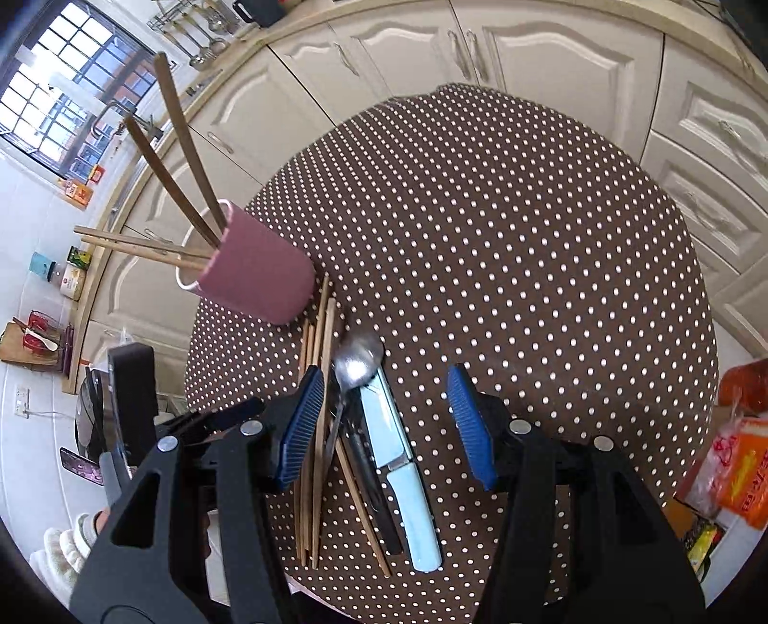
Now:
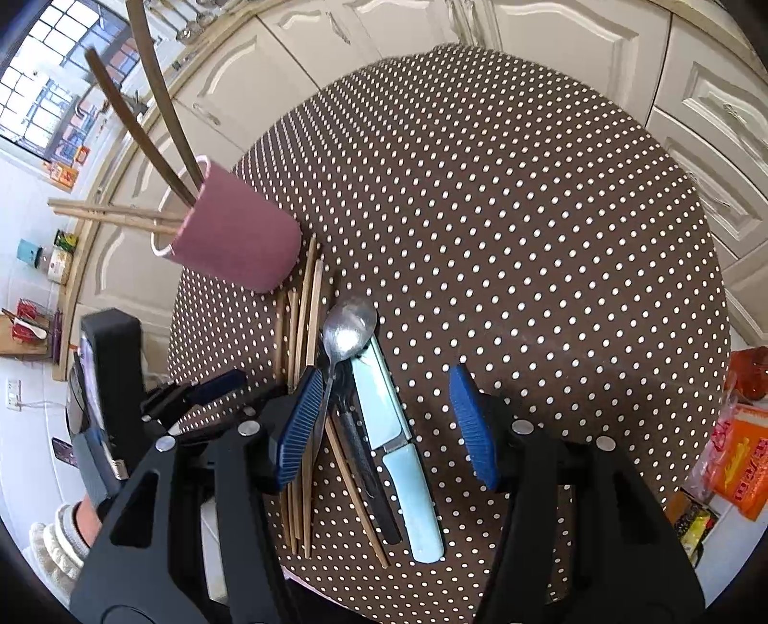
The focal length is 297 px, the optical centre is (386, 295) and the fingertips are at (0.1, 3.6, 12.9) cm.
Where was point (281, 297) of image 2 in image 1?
[296, 329]
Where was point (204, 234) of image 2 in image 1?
[228, 272]
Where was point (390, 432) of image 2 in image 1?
[394, 452]
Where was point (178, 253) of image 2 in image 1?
[204, 289]
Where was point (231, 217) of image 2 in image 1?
[251, 258]
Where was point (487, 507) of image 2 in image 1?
[481, 520]
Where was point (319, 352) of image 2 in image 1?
[331, 380]
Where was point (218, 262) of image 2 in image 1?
[238, 297]
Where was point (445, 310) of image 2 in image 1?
[444, 344]
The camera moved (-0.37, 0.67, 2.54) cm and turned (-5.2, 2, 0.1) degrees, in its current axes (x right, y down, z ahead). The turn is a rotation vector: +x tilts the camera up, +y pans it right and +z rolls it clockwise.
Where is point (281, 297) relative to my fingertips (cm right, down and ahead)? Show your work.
Match in image 1: (296, 329)
Lens distortion: small
With the camera's turn undone = (296, 329) rotated by (5.2, -2, -0.1) degrees = (285, 302)
Disparity in y = 302 - 297 = 5 px, too small to triangulate
Depth by eye: about 25.2 cm
Right of the camera: about -9.4 cm
Down from the camera: about 0.1 cm
From the fingertips = (right, down, depth) - fingertips = (-9.4, 0.1, 25.2) - (0.1, 3.6, 12.9) = (-9.5, -3.5, 12.3) cm
Would the fingertips close on that exact spot? no
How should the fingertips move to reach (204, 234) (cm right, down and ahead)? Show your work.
Match in image 1: (228, 272)
Lens distortion: too large to triangulate
Depth by eye: about 18.5 cm
Right of the camera: about -13.4 cm
Down from the camera: about -4.5 cm
From the fingertips = (right, down, depth) - fingertips = (-13.4, -4.5, 18.5) - (0.1, 3.6, 12.9) = (-13.5, -8.1, 5.6) cm
Would the fingertips close on that exact spot? no
